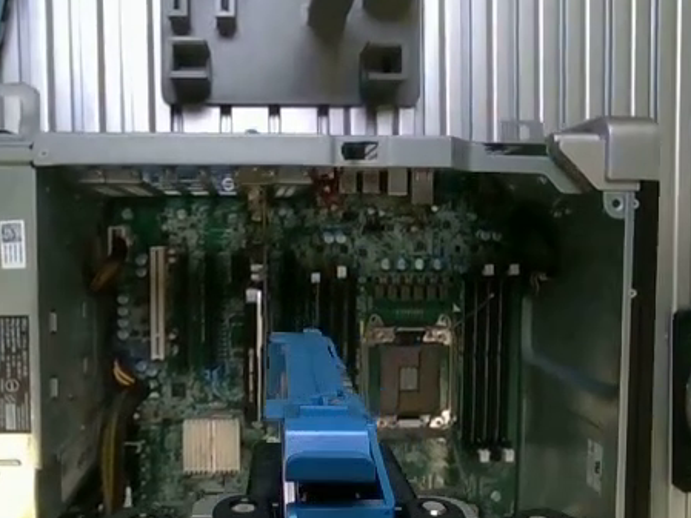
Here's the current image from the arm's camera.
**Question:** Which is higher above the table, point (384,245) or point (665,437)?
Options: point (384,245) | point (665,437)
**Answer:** point (384,245)

